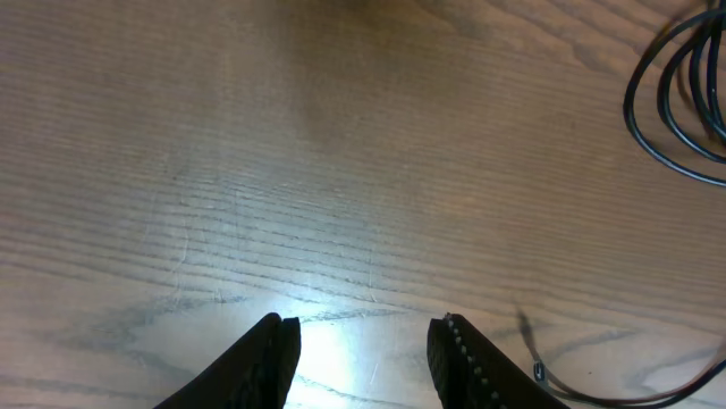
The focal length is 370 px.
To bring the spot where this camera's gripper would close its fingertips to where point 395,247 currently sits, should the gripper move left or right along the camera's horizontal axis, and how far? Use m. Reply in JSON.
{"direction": "right", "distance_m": 0.021}

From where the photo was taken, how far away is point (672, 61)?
246 millimetres

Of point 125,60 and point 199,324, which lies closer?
point 125,60

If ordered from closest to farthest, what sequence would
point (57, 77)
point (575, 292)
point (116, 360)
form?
point (57, 77)
point (116, 360)
point (575, 292)

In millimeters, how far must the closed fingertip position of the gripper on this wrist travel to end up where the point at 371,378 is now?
192

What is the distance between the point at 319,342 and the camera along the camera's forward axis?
251 millimetres

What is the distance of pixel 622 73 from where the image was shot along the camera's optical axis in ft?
0.79

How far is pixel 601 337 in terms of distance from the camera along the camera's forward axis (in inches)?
11.41

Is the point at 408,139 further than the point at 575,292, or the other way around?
the point at 575,292

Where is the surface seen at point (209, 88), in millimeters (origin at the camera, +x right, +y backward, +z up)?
(-87, -205, 65)

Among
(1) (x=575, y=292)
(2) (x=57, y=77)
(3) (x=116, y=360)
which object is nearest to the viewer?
(2) (x=57, y=77)

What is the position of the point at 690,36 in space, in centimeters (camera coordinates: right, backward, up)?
(21.7, -24.4, 11.2)

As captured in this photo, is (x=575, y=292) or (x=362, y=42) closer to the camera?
(x=362, y=42)

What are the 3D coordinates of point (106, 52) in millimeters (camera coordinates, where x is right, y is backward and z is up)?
(-138, -193, 81)

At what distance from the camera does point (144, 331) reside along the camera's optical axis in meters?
0.23

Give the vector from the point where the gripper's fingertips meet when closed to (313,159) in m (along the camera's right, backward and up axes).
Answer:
(-0.030, -0.128, 0.061)

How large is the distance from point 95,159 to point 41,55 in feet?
0.19

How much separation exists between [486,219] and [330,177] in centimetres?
10.9

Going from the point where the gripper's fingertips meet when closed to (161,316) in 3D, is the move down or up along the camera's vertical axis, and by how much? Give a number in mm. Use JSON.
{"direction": "down", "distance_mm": 36}

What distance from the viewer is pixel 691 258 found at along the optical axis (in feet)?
0.94

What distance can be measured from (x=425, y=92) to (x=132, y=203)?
18.6 centimetres

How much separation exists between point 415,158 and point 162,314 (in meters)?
0.19

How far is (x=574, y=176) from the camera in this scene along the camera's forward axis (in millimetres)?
254

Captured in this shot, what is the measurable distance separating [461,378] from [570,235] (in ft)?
0.73

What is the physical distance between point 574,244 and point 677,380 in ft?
0.57

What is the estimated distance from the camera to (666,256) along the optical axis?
0.28m

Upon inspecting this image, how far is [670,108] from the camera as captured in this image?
0.25 metres
